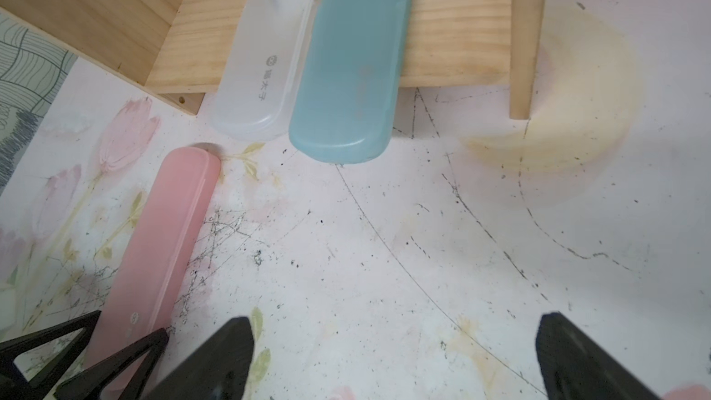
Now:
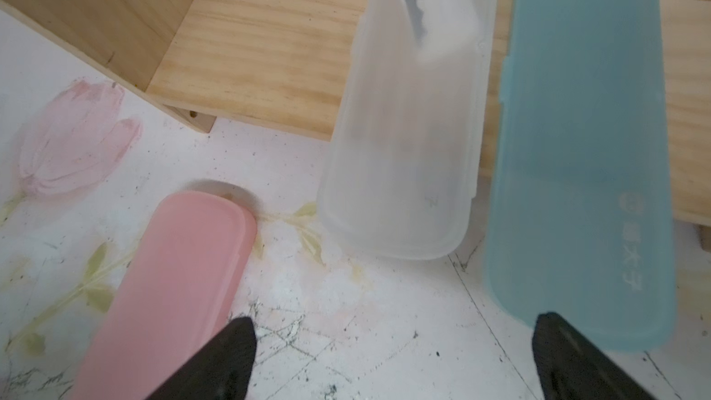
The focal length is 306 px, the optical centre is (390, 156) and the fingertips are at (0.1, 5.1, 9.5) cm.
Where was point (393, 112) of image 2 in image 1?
[253, 56]
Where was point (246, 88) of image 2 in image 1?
[192, 69]
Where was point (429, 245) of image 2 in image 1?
[260, 122]
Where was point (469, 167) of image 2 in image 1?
[289, 76]
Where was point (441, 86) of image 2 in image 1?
[281, 34]
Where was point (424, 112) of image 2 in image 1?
[269, 51]
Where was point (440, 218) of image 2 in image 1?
[267, 106]
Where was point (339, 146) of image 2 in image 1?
[224, 82]
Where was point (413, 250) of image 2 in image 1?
[252, 127]
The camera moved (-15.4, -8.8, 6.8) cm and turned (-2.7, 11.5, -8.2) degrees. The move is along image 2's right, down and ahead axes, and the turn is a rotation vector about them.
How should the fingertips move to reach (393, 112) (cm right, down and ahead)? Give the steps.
Match in image 1: (253, 56)
Lens distortion: small
With the camera's turn undone = (253, 56) rotated by (2.7, -11.5, 8.2) degrees = (187, 1)
Disparity in x = 187 - 393 = -206 px
Pixels from centre = 187 - 390 = -203 px
Depth = (focal length * move right - pixels from centre * move ahead) / disparity = (306 * (-15.4) - (-203) * 6.8) / (-206) = (-4712.4 - (-1380.4)) / (-206) = -3332 / (-206) = 16.2 cm
Right of the camera = (x - centre x) * depth / focal length = (393 - 390) * 16.2 / 306 = 0.2 cm
Down from the camera = (y - centre y) * depth / focal length = (112 - 156) * 16.2 / 306 = -2.3 cm
From the fingertips = (right, down, depth) - fingertips = (0.2, -2.3, 16.2) - (0.1, 5.1, 9.5) = (0.1, -7.4, 6.7) cm
Is that point where the fingertips would close? no
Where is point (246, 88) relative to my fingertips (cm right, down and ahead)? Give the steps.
Match in image 1: (192, 69)
Lens distortion: small
With the camera's turn undone = (192, 69) rotated by (2.7, -11.5, 8.2) degrees = (105, -1)
Disparity in x = 105 - 246 = -141 px
Pixels from centre = 105 - 390 = -285 px
Depth = (focal length * move right - pixels from centre * move ahead) / disparity = (306 * (-15.4) - (-285) * 6.8) / (-141) = (-4712.4 - (-1938)) / (-141) = -2774.4 / (-141) = 19.7 cm
Right of the camera: about -9.3 cm
Down from the camera: about -4.1 cm
From the fingertips = (right, down, depth) - fingertips = (-9.3, -4.1, 19.7) - (0.1, 5.1, 9.5) = (-9.4, -9.2, 10.2) cm
Is that point where the fingertips would close? no
